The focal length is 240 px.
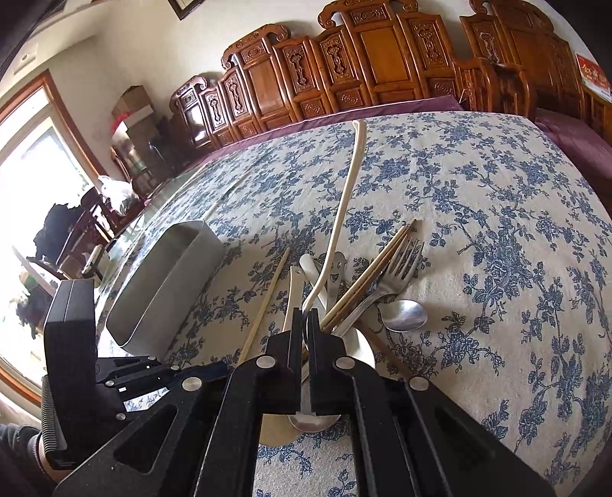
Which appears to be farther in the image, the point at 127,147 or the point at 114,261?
the point at 127,147

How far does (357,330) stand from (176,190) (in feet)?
2.75

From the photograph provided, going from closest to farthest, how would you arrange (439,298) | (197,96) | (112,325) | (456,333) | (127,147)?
(456,333) → (439,298) → (112,325) → (197,96) → (127,147)

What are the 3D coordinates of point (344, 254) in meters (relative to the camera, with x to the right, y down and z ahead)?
(0.042, -0.004, 0.242)

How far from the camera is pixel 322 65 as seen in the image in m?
0.93

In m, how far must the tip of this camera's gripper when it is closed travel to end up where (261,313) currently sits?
0.11

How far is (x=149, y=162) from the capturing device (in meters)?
1.55

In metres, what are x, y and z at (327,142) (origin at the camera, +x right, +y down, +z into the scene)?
(0.052, -0.257, 0.475)

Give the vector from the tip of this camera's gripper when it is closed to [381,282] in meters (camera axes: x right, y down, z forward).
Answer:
(0.067, -0.015, 0.071)

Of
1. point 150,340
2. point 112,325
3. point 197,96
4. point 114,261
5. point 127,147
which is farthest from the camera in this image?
point 127,147

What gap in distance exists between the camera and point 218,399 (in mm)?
67

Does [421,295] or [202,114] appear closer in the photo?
[421,295]

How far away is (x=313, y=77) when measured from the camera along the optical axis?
3.243 ft

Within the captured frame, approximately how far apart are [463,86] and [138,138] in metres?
2.26

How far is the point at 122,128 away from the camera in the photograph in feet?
4.32

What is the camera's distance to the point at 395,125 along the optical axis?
0.43 metres

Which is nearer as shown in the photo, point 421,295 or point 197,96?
point 421,295

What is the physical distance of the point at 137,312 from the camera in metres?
0.30

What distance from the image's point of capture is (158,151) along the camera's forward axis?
147.3 centimetres

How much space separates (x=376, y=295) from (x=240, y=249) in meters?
0.20

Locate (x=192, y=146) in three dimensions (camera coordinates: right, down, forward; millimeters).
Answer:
(-943, -934, 1660)

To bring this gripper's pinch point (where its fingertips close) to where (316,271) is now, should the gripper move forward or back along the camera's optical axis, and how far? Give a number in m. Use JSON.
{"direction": "forward", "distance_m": 0.100}

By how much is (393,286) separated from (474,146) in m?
0.30

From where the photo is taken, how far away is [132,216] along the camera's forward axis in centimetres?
154.7

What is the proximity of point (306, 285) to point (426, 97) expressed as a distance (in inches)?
45.12

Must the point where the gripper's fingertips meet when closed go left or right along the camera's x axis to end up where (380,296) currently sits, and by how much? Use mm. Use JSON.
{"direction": "right", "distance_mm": 62}
